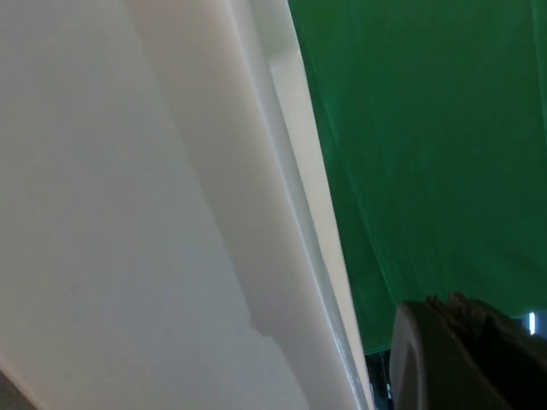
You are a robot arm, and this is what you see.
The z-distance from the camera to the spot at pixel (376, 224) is 31 in.
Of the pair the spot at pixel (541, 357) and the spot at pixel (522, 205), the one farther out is the spot at pixel (522, 205).
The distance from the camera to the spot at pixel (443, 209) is 30 in.
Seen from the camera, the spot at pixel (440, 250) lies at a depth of 31 in.
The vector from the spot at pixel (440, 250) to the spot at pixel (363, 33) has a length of 14 in.
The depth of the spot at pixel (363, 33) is 26 in.
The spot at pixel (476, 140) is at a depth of 28 in.
